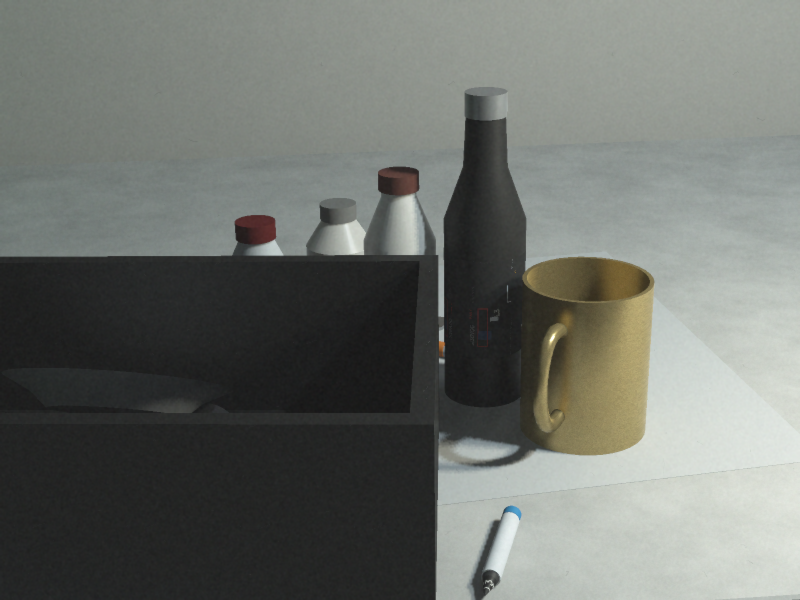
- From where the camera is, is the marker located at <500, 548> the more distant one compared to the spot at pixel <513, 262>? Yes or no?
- No.
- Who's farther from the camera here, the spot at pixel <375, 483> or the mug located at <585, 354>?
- The mug located at <585, 354>.
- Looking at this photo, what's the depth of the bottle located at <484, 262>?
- 34.7 inches.
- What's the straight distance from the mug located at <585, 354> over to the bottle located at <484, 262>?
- 4.1 inches.
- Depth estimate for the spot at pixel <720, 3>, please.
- 62.2 inches.
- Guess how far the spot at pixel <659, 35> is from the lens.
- 62.5 inches.
